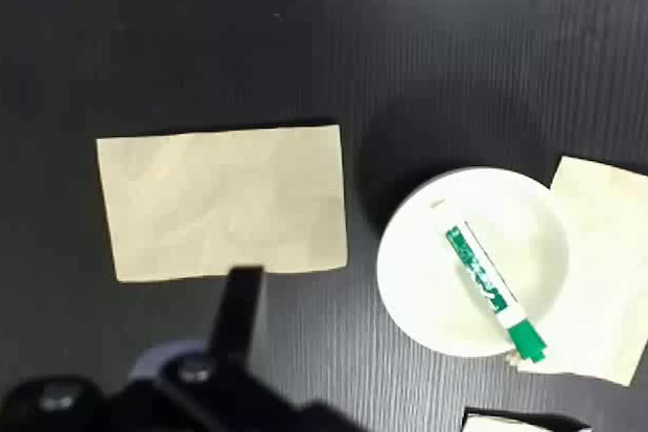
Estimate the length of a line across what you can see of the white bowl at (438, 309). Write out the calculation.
Physical size ≈ 13.0 cm
Edge pixels: (376, 262), (569, 262)
Size in pixels = 569 - 376 = 193 px
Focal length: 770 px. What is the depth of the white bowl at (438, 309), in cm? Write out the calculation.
Distance = focal length · physical size / size in pixels = 770 · 13.0 / 193 = 51.9 cm
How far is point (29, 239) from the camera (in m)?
0.541
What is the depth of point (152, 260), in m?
0.548
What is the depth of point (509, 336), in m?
0.536
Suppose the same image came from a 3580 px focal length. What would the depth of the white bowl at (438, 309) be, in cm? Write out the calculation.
Distance = focal length · physical size / size in pixels = 3580 · 13.0 / 193 = 241.1 cm
